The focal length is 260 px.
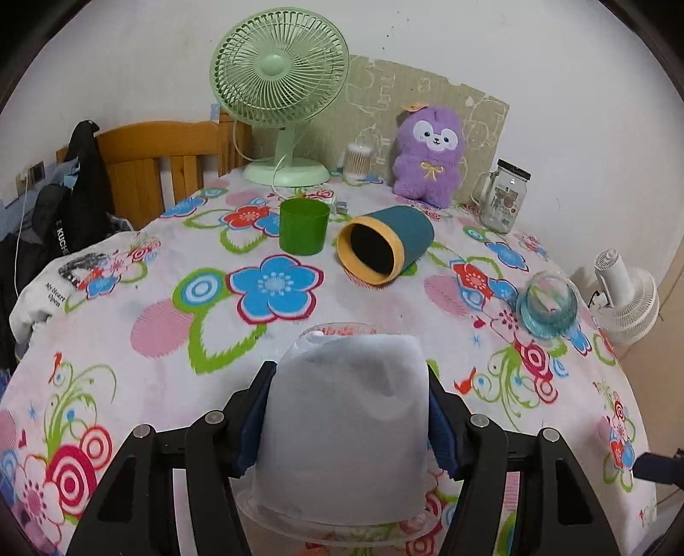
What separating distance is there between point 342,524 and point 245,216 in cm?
34.3

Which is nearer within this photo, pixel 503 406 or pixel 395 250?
pixel 503 406

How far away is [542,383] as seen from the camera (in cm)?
18.3

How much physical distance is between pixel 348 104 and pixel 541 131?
0.469 metres

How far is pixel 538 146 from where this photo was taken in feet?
1.407

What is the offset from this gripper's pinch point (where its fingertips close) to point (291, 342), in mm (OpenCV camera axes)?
(-37, -4, 53)

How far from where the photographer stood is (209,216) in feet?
1.017

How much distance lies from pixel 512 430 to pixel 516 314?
15.1 cm

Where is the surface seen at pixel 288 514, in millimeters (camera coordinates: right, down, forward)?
(-20, 77, 69)

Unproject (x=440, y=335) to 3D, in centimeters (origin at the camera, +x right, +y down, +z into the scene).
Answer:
(8.2, 3.2, 21.3)

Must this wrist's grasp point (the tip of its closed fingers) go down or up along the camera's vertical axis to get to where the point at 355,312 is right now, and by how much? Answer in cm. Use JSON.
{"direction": "up", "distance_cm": 2.4}

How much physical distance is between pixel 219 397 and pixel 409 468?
0.119m

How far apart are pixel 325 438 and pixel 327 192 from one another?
1.384 feet

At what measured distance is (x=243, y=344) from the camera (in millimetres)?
175

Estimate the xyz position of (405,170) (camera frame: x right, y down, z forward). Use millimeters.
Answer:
(117, -245, 452)

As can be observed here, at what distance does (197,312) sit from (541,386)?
307mm

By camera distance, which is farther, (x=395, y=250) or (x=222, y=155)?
(x=222, y=155)

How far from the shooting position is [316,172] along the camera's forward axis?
46.3 cm

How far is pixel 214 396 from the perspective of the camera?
141 mm

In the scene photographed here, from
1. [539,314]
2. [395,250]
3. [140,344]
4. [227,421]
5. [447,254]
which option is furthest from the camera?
[447,254]

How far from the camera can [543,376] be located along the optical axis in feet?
0.623

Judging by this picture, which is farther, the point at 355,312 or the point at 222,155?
the point at 222,155

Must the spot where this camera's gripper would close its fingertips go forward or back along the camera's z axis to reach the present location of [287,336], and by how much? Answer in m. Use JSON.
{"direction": "forward", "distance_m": 0.057}

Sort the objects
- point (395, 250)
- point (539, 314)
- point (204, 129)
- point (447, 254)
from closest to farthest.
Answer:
1. point (395, 250)
2. point (539, 314)
3. point (447, 254)
4. point (204, 129)

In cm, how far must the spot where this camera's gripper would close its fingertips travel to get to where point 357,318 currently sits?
8.5

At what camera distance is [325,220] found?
0.258 m

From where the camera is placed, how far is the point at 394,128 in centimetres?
48.1
